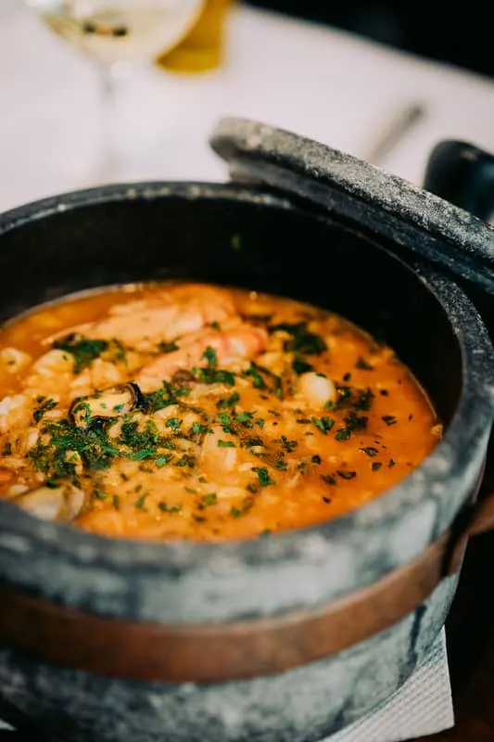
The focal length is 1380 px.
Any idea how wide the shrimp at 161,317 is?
Something like 22 mm.
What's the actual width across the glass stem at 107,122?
It measures about 9 mm.
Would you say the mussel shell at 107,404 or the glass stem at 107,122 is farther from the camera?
The glass stem, by depth.
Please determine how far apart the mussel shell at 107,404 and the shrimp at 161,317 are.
About 70 mm, straight-line.
